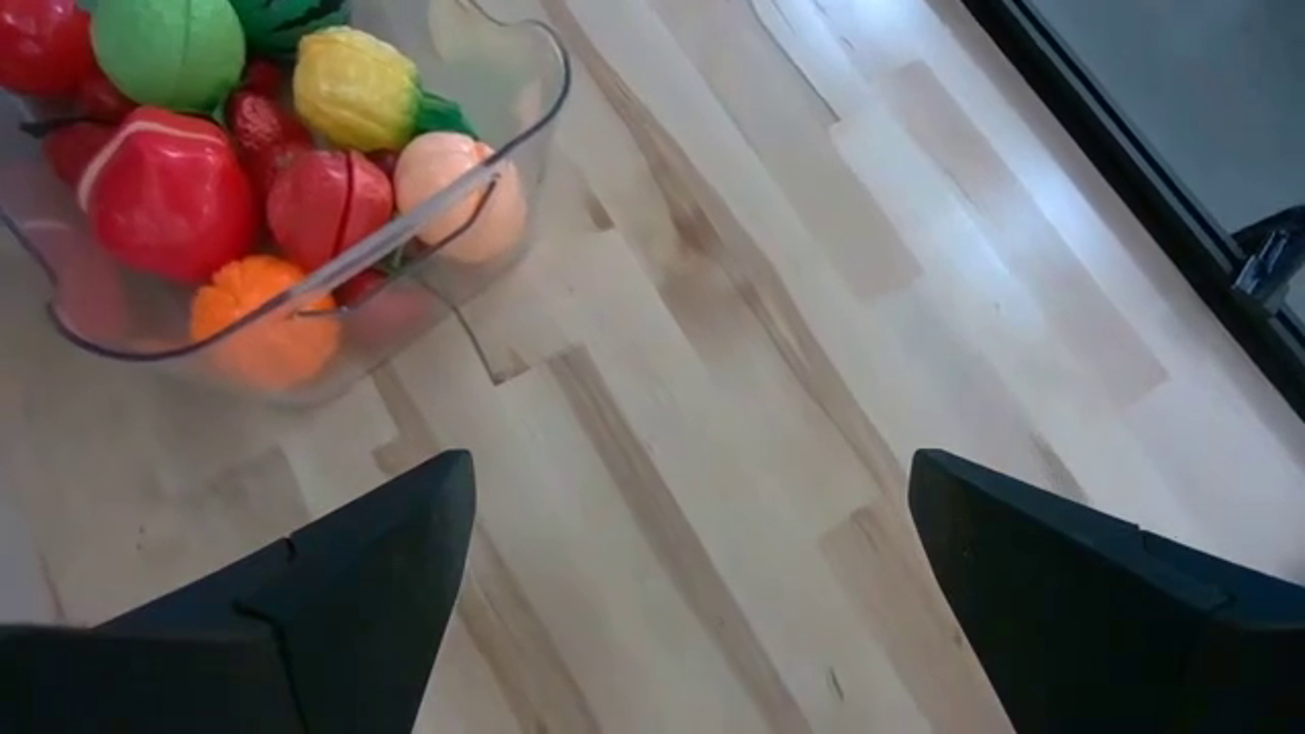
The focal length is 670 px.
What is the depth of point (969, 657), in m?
0.286
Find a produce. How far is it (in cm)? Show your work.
Pixel: (363, 105)
Edge pixels: (334, 142), (410, 62)
Size in the image = sqrt((410 - 334)^2 + (142 - 62)^2) = 110 px
Real size: about 4.5 cm
Distance from the camera = focal length * real size / size in the image = 670 * 4.5 / 110 = 27.4 cm
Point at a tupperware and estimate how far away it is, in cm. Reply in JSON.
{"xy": [492, 62], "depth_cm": 34.4}
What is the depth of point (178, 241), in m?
0.236
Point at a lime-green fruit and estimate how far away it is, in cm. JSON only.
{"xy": [170, 41], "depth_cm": 24.6}
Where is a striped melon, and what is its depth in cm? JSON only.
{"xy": [274, 31], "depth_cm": 27.4}
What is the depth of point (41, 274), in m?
0.277
